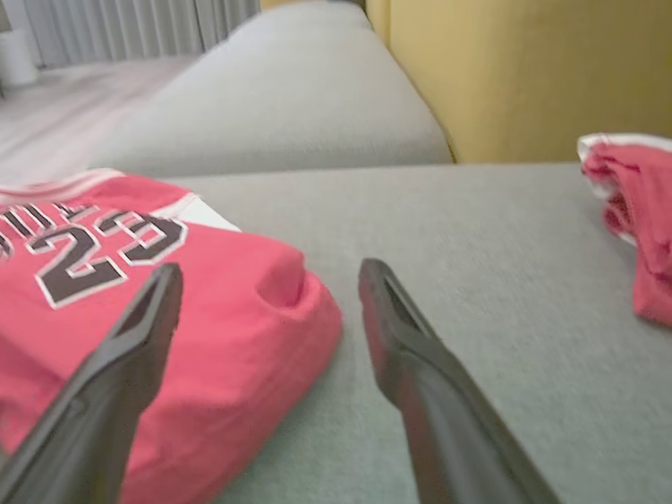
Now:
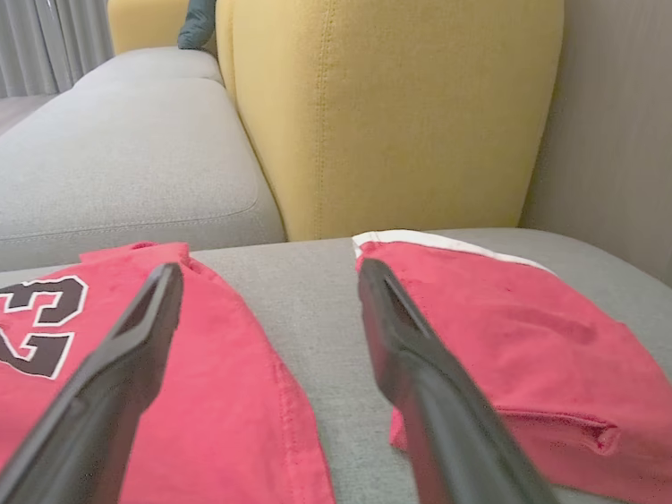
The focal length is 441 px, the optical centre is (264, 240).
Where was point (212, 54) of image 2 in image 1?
[359, 3]
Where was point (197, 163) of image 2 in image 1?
[368, 96]
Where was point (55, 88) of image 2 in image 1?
[201, 46]
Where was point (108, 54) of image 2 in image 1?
[253, 11]
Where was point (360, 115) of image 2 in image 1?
[570, 33]
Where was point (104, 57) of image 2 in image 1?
[248, 15]
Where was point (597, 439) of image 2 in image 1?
out of view
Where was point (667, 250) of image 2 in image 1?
out of view
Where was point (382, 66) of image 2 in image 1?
out of view
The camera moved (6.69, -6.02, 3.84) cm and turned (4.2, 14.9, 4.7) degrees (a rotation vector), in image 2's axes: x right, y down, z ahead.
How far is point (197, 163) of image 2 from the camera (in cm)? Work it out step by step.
Same point in image 1: (368, 96)
Lens distortion: small
Without the rotation = (368, 96) rotated by (-4.2, -14.9, -4.7) degrees = (240, 131)
Disparity in x = 240 - 197 = 43 px
Pixels from centre = 240 - 264 = -24 px
Depth = (focal length * move right - pixels from centre * move ahead) / disparity = (441 * 6.69 - (-24) * 3.84) / 43 = (2950.29 - (-92.16)) / 43 = 3042.45 / 43 = 70.8 cm
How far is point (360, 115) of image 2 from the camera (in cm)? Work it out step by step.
Same point in image 1: (570, 33)
Lens distortion: too large to triangulate
Estimated depth: about 49.1 cm
